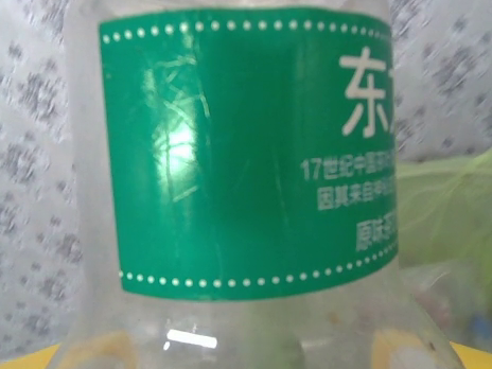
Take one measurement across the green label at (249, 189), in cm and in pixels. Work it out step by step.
Real size ≈ 6.6 cm
Edge pixels: (244, 10), (253, 298)
Size in the image = √((253 − 244)² + (298 − 10)²) = 288 px
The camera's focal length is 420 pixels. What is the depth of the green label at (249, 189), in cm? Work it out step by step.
Depth = focal length × real size / size in the image = 420 × 6.6 / 288 = 9.6 cm
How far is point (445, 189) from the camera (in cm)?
32.0
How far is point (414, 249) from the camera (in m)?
0.362
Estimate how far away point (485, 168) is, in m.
0.304
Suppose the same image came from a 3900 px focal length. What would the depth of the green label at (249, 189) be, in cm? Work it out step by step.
Depth = focal length × real size / size in the image = 3900 × 6.6 / 288 = 89.4 cm
